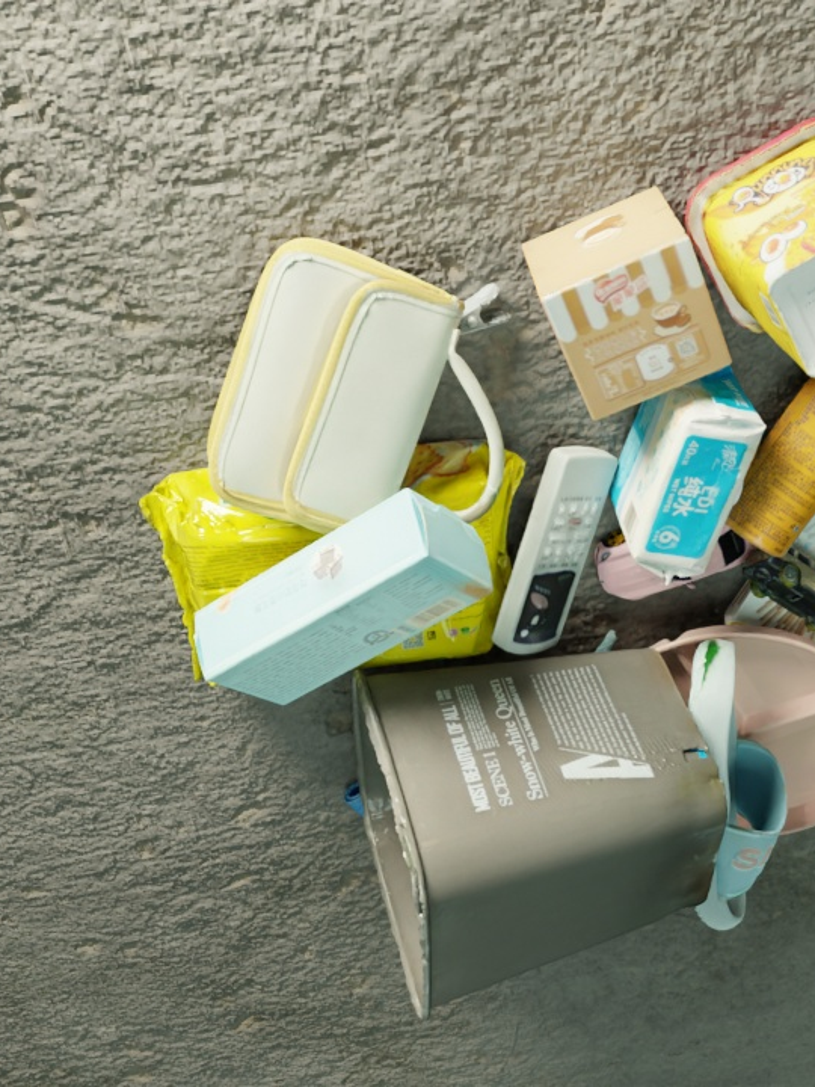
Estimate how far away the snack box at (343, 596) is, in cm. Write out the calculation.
Edges: (204, 679), (476, 530)
Real span ≈ 19.0 cm
Span in the image = √((476 − 204)² + (679 − 530)²) = 310 px
Focal length ≈ 1380 px
Depth = focal length × real span ÷ span in the image = 1380 × 19.0 ÷ 310 = 84.6 cm
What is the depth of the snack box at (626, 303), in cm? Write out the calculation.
Edges: (589, 213), (666, 392)
Real span ≈ 11.9 cm
Span in the image = √((666 − 589)² + (392 − 213)²) = 195 px
Depth = focal length × real span ÷ span in the image = 1380 × 11.9 ÷ 195 = 84.2 cm
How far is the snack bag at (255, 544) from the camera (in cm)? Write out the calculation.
Edges: (140, 513), (524, 474)
Real span ≈ 26.1 cm
Span in the image = √((524 − 140)² + (513 − 474)²) = 386 px
Depth = focal length × real span ÷ span in the image = 1380 × 26.1 ÷ 386 = 93.3 cm
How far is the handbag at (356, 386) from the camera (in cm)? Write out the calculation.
Edges: (208, 432), (501, 434)
Real span ≈ 17.6 cm
Span in the image = √((501 − 208)² + (434 − 432)²) = 293 px
Depth = focal length × real span ÷ span in the image = 1380 × 17.6 ÷ 293 = 82.9 cm
